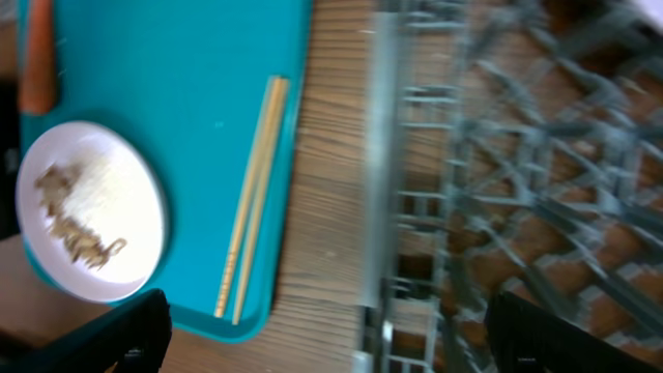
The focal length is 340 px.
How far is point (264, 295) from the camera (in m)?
0.31
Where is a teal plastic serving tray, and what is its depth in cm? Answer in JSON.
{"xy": [169, 62], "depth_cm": 31.3}
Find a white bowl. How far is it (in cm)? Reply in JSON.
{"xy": [75, 140], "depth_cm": 34.3}
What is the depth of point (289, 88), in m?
0.28
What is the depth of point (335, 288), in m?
0.30
